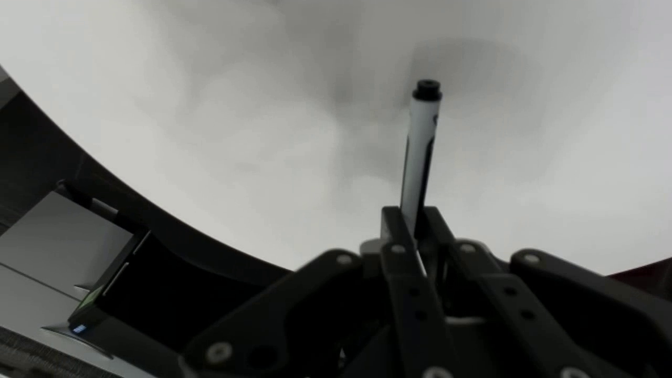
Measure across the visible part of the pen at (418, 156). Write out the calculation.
Actual size ≈ 1.0 cm
Endpoints: (405, 154), (430, 158)
Size in the image = sqrt((430 - 405)^2 + (158 - 154)^2) = 25 px
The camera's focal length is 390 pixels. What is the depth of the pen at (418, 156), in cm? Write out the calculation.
Distance from the camera = focal length * actual size / size in the image = 390 * 1.0 / 25 = 15.6 cm
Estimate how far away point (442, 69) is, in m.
0.227
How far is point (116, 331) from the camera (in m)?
1.028
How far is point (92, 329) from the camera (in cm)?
104.3
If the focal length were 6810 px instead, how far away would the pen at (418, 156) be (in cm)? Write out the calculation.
Distance from the camera = focal length * actual size / size in the image = 6810 * 1.0 / 25 = 272.4 cm
